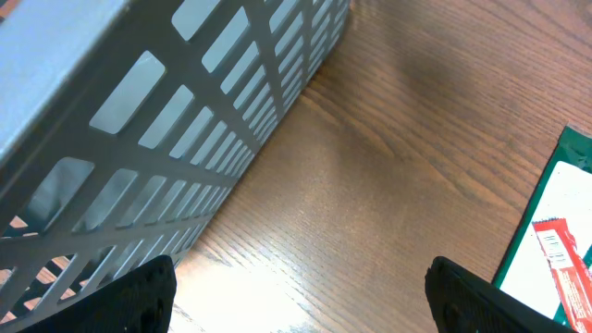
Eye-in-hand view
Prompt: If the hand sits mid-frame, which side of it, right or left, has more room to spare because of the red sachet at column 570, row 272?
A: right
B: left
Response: B

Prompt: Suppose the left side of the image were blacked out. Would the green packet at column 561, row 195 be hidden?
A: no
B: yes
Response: A

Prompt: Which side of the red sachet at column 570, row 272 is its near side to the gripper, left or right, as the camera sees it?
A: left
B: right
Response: A

